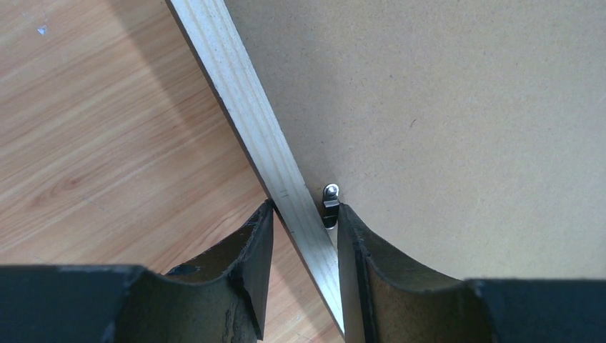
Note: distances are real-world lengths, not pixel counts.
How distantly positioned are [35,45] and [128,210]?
0.081 m

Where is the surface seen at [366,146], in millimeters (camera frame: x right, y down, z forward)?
(30, -14, 157)

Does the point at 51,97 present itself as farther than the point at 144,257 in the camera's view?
No

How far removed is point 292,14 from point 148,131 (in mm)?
88

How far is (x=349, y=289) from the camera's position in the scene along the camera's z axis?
4.27 inches

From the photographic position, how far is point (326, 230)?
0.480 ft

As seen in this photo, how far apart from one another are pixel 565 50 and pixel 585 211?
0.136m

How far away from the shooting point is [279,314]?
20.2 centimetres

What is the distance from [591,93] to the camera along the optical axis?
0.650 ft

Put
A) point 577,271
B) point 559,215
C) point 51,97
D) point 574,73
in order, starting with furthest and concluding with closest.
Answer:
point 577,271
point 559,215
point 574,73
point 51,97

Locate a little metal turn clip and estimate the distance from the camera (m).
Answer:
(331, 204), 0.153 m

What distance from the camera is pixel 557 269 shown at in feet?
0.817

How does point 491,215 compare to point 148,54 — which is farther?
point 491,215

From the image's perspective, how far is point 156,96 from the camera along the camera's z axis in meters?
0.149

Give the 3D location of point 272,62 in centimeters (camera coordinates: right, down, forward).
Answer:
(-1.6, -4.8, 13.3)

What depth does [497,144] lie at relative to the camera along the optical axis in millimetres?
184

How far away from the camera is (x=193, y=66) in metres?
0.151

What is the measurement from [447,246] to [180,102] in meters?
0.178
